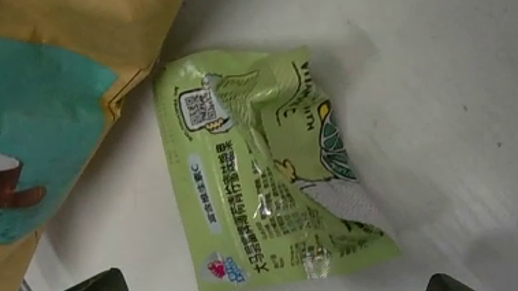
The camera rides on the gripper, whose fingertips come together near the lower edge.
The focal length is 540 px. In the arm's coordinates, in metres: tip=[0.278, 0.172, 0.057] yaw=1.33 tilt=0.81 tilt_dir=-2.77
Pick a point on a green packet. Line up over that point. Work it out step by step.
Green packet: pixel (275, 208)
Going straight down, the gripper lands at: (332, 255)
Offset right in the image ≈ -0.024 m
Offset up in the image ≈ 0.013 m
Image right, in the arm's axes = (cos(yaw), sin(yaw)) = (cos(1.33), sin(1.33)) = (0.238, 0.971)
Image up, in the arm's axes = (-sin(yaw), cos(yaw)) = (-0.971, 0.238)
Move = offset right · image right + offset up · image up = -0.024 · (0.238, 0.971) + 0.013 · (-0.971, 0.238) = (-0.018, -0.020) m
New position = tip + move = (0.278, 0.172) + (-0.018, -0.020) = (0.260, 0.152) m
Length of the move = √((-0.018)² + (-0.020)²) = 0.027 m
Lined up already (within 0.02 m)? 0.027 ≥ 0.02, so no
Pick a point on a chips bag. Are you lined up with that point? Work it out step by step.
Chips bag: pixel (19, 7)
Going straight down, the gripper lands at: (332, 255)
Offset right in the image ≈ -0.071 m
Offset up in the image ≈ 0.075 m
Image right, in the arm's axes = (cos(yaw), sin(yaw)) = (cos(1.33), sin(1.33)) = (0.238, 0.971)
Image up, in the arm's axes = (-sin(yaw), cos(yaw)) = (-0.971, 0.238)
Move = offset right · image right + offset up · image up = -0.071 · (0.238, 0.971) + 0.075 · (-0.971, 0.238) = (-0.090, -0.051) m
New position = tip + move = (0.278, 0.172) + (-0.090, -0.051) = (0.188, 0.121) m
Length of the move = √((-0.090)² + (-0.051)²) = 0.103 m
Lined up (within 0.02 m)? 0.103 ≥ 0.02, so no
